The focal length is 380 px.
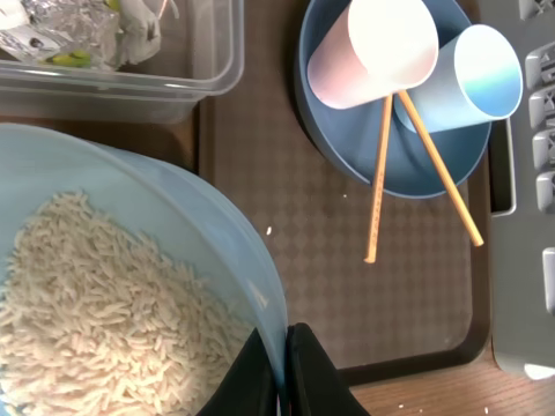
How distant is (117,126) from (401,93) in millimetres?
228

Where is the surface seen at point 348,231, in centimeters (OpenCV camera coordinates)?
(6.3, 2.1, 33.4)

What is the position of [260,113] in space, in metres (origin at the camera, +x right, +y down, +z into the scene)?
(-0.014, -0.077, 0.308)

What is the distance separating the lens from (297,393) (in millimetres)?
64

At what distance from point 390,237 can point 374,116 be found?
0.113m

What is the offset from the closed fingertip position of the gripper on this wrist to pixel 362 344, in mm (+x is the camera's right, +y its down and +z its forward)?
(76, 87, 236)

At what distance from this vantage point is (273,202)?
30.7 centimetres

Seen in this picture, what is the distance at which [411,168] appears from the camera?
346 mm

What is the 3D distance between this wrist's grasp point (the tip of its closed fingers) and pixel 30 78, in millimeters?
163

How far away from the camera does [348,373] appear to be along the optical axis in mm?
322

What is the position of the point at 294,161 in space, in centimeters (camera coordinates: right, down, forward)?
(1.4, -3.9, 31.7)

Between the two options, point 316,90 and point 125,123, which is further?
point 316,90

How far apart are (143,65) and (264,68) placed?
9.6cm

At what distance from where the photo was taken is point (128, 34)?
22.6 centimetres

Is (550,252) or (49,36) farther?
(550,252)

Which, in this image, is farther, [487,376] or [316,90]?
[487,376]

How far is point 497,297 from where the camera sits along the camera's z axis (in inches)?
15.31

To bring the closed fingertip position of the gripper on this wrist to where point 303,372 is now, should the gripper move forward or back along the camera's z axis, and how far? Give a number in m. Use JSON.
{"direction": "back", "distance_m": 0.029}

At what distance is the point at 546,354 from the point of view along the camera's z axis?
1.138ft

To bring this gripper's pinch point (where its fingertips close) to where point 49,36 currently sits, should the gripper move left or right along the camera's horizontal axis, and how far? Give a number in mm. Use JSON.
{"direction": "left", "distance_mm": 115}

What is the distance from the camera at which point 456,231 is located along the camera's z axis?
38.5 cm

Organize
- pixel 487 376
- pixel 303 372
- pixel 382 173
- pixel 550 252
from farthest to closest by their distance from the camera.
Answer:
pixel 487 376 → pixel 550 252 → pixel 382 173 → pixel 303 372

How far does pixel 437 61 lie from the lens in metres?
0.287

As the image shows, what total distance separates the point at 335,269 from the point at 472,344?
0.572 ft

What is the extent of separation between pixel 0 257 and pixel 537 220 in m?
0.410

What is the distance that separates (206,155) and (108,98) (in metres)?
0.083

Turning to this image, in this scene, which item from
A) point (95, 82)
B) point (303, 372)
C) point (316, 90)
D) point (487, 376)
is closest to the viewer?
point (303, 372)
